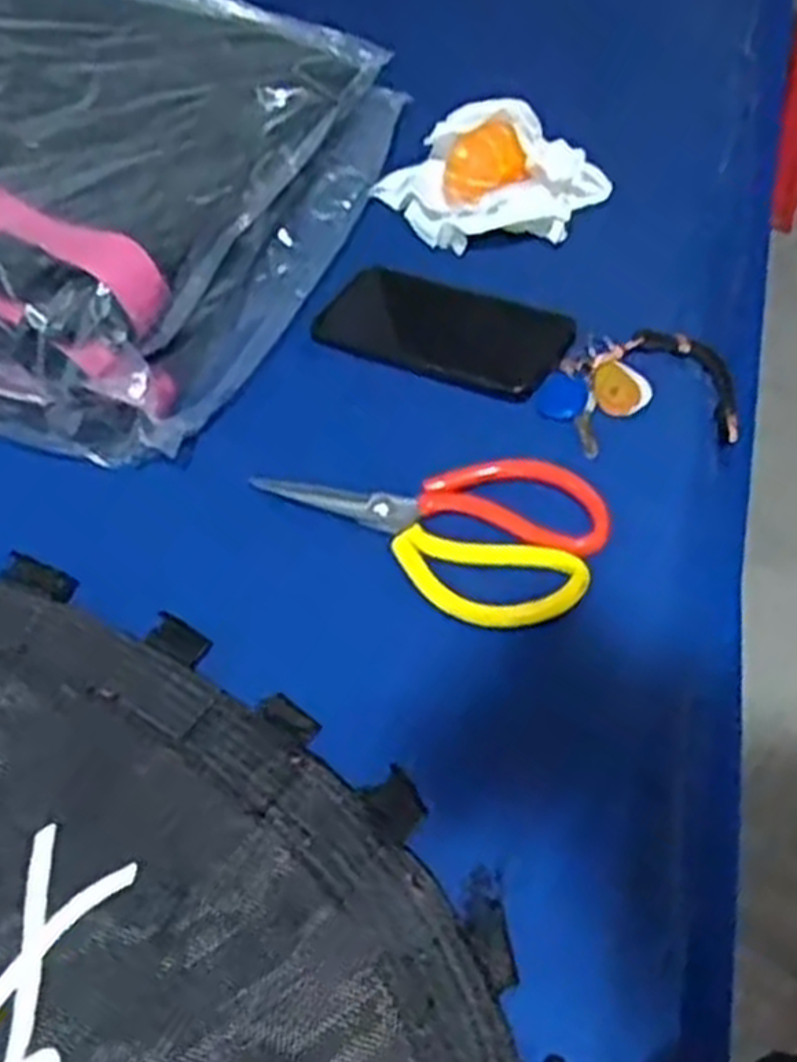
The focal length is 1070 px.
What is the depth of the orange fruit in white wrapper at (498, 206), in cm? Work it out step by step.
Opposite edges: (534, 110), (414, 233)
Physical size ≈ 12.1 cm
Size in pixels = √((534 - 414)² + (233 - 110)²) = 172 px
Distance = focal length × physical size / size in pixels = 1070 × 12.1 / 172 = 75.3 cm
